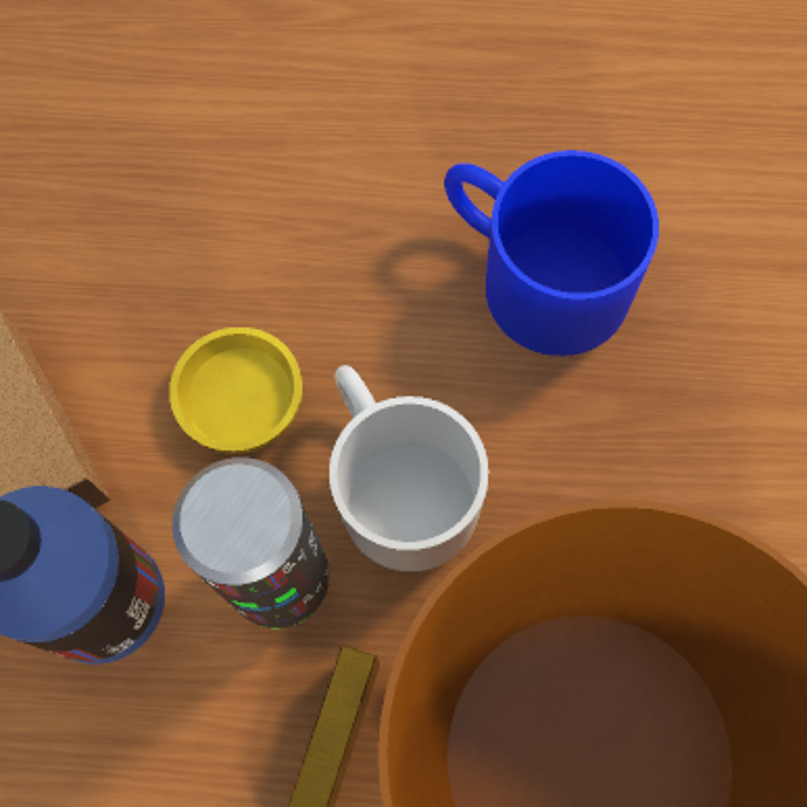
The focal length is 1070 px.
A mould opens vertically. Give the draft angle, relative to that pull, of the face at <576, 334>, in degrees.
1 deg
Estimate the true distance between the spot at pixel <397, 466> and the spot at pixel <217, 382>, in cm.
11.0 cm
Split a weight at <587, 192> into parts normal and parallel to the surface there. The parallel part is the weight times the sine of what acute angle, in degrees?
90 deg
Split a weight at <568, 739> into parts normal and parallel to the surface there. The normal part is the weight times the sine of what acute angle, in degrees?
90 deg
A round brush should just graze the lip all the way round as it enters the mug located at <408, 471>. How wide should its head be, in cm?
6.9 cm
